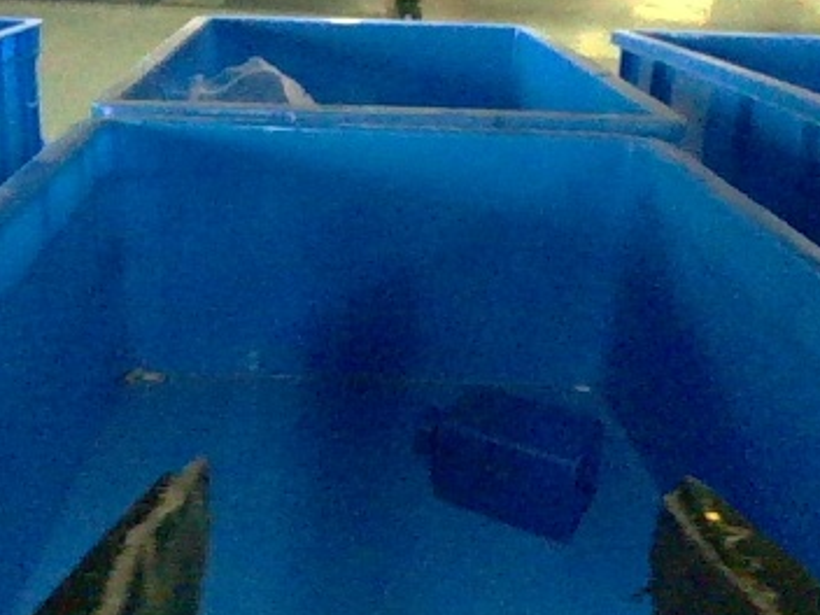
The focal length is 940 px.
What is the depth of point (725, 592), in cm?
8.2
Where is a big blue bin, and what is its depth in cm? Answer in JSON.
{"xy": [457, 75], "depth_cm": 97.5}
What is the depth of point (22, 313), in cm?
37.7
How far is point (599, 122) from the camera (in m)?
0.530
